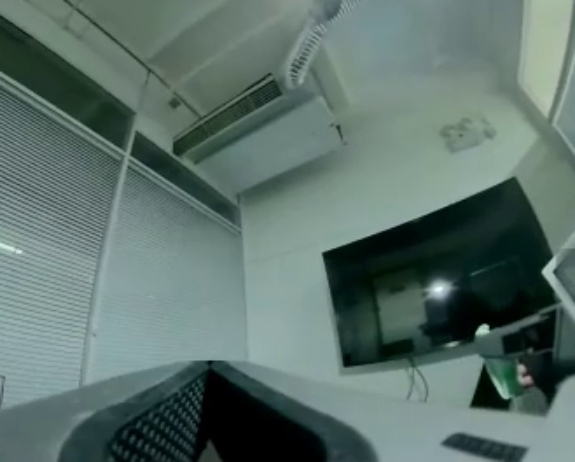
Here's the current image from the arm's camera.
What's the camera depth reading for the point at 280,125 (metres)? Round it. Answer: 1.8
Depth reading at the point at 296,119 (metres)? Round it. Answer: 1.8
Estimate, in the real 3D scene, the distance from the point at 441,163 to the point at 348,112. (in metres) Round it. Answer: 1.0
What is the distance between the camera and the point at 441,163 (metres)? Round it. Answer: 1.9
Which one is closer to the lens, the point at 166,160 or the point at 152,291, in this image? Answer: point at 152,291
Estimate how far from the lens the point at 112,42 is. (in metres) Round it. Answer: 1.4
